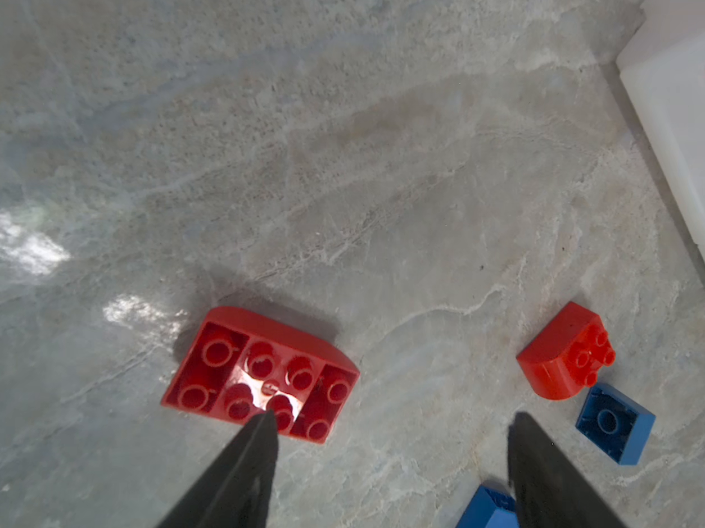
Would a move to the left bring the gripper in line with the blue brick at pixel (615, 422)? no
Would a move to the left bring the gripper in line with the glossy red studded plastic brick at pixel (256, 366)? yes
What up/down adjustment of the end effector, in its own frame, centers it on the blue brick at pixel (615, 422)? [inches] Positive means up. -5.0
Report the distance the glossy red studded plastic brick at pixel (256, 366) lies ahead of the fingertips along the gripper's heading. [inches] 1.5
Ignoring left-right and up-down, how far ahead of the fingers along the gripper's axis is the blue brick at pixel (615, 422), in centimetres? 9.6
